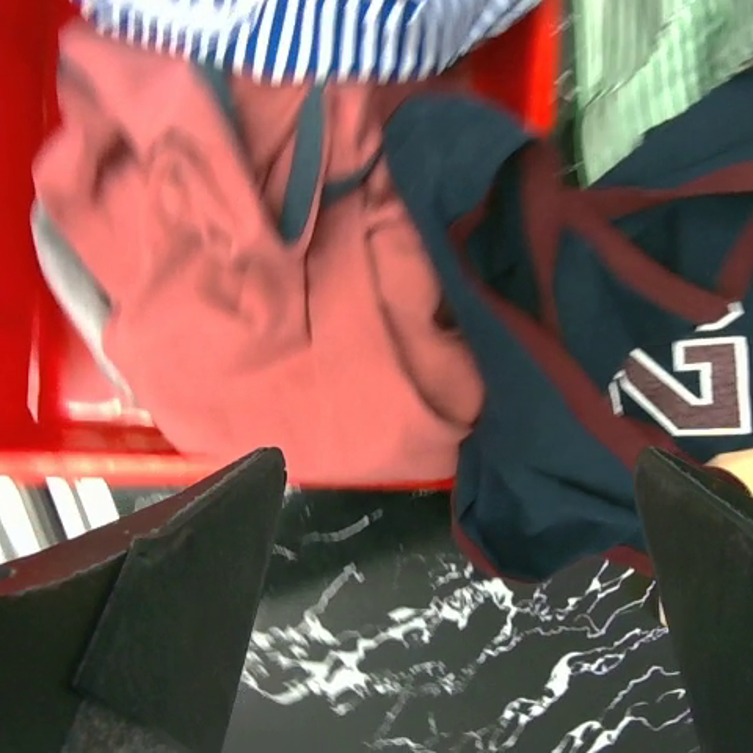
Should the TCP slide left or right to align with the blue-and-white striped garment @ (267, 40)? left
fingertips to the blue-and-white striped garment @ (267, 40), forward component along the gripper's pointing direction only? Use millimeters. 218 millimeters
